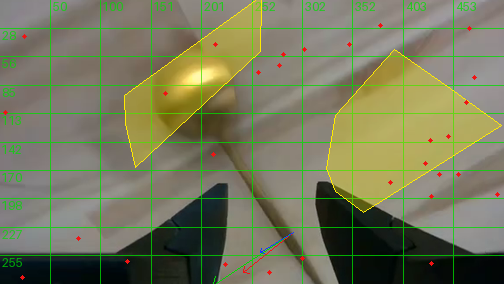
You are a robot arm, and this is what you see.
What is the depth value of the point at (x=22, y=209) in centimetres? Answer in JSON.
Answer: {"value_cm": 14.5}
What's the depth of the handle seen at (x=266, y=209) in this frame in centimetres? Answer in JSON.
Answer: {"value_cm": 17.4}
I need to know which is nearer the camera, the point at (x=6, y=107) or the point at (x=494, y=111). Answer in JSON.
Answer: {"value": "point at (x=6, y=107)"}
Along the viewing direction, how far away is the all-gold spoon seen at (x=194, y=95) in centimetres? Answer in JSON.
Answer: {"value_cm": 14.4}
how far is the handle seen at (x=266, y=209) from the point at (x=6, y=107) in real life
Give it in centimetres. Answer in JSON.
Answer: {"value_cm": 14.4}
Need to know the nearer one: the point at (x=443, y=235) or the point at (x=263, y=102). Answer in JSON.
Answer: {"value": "point at (x=263, y=102)"}
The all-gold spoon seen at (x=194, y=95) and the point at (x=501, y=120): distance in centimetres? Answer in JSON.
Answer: {"value_cm": 20.6}
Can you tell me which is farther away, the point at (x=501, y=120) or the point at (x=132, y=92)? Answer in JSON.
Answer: {"value": "point at (x=501, y=120)"}
